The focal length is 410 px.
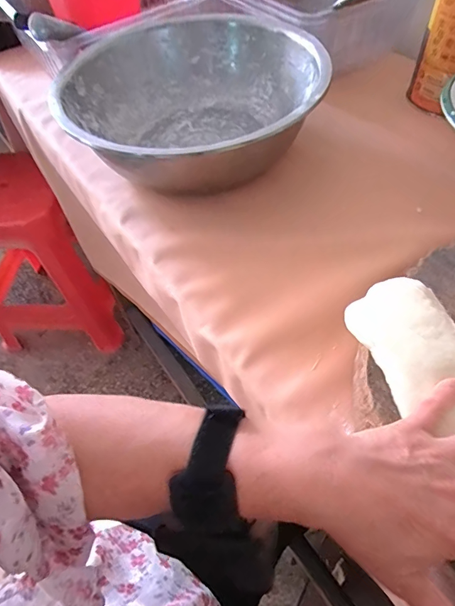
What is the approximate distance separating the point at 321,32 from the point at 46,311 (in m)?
0.986

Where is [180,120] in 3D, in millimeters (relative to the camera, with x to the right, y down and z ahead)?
(-74, -287, 643)

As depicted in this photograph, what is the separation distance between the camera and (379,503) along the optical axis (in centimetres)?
21.6

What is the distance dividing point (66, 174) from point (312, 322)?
483 millimetres

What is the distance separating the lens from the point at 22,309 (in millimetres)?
1181

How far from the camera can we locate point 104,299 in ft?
3.704

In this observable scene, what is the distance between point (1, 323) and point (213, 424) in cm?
116.4

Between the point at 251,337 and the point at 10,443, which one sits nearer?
the point at 10,443

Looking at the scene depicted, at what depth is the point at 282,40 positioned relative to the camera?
0.568m

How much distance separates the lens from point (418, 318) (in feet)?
0.997

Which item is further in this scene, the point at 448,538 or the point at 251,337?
the point at 251,337

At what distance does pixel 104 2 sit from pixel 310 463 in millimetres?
805

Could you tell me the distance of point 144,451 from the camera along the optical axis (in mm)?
230

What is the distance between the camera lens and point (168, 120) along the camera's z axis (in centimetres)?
64.6

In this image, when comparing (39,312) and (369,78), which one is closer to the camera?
(369,78)

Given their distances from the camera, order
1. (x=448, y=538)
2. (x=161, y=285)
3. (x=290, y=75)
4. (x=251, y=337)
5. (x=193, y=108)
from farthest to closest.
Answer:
(x=193, y=108) > (x=290, y=75) > (x=161, y=285) > (x=251, y=337) > (x=448, y=538)

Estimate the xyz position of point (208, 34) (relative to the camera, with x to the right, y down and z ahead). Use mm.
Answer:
(-28, -410, 627)

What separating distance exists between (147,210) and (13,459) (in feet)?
1.167

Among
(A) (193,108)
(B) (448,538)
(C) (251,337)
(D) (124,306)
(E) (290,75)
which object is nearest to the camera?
(B) (448,538)

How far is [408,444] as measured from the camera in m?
0.243

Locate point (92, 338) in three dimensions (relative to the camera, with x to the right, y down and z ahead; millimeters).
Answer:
(-402, 107, 1219)

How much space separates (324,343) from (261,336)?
0.061 meters

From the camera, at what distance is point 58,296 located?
142.7 centimetres
